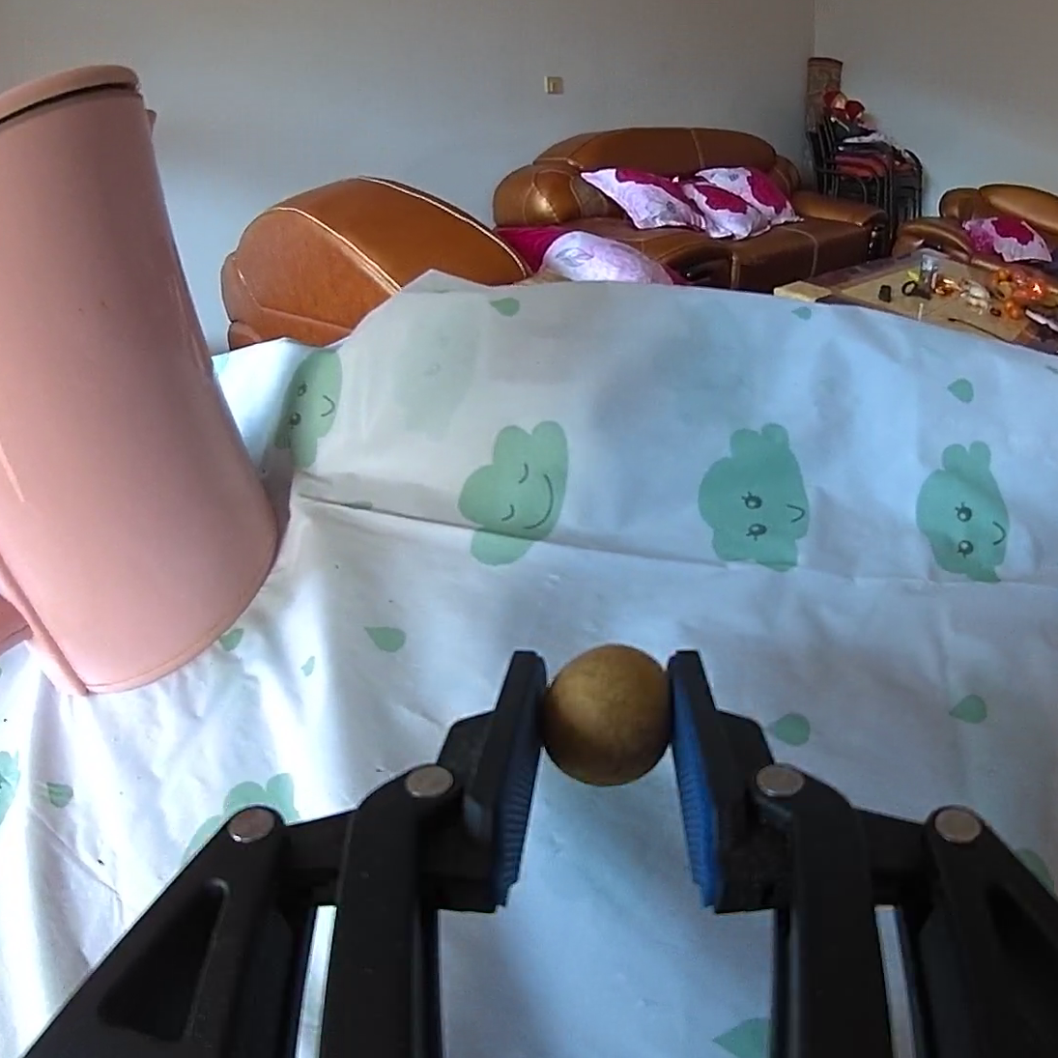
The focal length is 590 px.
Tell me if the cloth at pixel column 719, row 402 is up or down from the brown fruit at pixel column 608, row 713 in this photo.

up

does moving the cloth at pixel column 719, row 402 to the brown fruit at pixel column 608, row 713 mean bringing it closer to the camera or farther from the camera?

closer

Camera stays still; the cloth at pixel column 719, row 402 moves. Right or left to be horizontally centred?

left

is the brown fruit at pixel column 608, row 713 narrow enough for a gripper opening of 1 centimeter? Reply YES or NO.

NO

